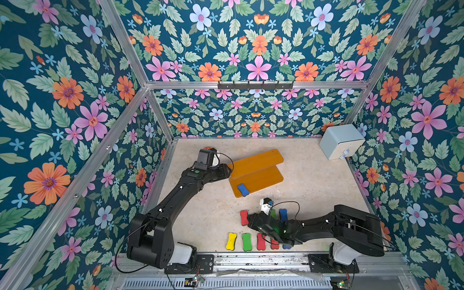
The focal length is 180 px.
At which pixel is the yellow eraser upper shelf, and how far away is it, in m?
(232, 237), 0.812 m
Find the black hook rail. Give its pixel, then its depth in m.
(234, 86), 0.936 m
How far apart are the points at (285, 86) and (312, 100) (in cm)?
20.8
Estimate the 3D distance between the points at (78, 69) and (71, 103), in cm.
12.7
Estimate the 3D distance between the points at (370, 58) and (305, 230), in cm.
87.8
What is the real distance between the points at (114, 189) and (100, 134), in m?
0.241
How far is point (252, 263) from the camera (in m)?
0.764
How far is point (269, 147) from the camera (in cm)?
118.9
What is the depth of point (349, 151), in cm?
105.9
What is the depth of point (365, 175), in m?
1.013
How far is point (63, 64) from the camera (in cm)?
55.5
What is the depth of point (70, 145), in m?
0.576
